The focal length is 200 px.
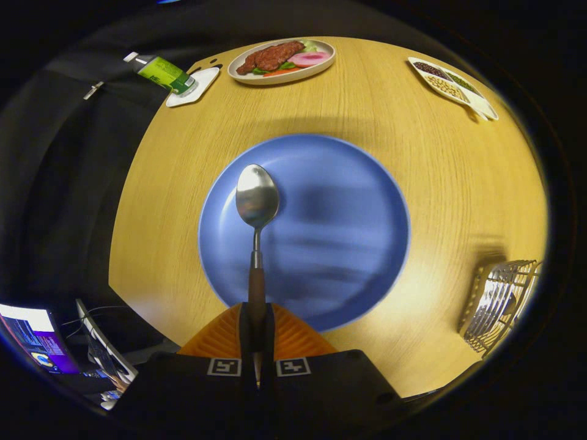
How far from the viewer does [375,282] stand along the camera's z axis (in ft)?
0.514

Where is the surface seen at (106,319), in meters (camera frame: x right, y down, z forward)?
(-0.767, 0.492, 0.453)

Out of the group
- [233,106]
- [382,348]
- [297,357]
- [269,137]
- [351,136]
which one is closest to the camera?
[297,357]

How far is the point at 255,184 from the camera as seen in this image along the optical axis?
0.183 m

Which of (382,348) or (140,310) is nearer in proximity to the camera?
(382,348)

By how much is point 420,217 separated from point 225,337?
19.3 centimetres

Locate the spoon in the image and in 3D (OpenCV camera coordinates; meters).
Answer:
(257, 201), at (-0.033, -0.019, 0.179)

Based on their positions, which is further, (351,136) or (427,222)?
(351,136)

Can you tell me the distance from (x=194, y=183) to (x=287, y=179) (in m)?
0.141

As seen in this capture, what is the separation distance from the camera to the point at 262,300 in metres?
0.127

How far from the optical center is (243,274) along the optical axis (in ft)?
0.639

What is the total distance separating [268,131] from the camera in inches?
9.13

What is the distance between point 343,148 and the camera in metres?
0.176

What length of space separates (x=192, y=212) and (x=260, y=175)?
12.2cm

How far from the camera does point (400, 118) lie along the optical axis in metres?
0.186

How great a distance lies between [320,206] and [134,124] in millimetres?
880

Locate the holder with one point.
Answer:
[499, 305]

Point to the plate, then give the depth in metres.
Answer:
(352, 244), 0.175 metres

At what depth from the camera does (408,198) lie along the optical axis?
0.569ft

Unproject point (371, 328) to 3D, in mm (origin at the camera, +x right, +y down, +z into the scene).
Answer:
(83, 119, 160)
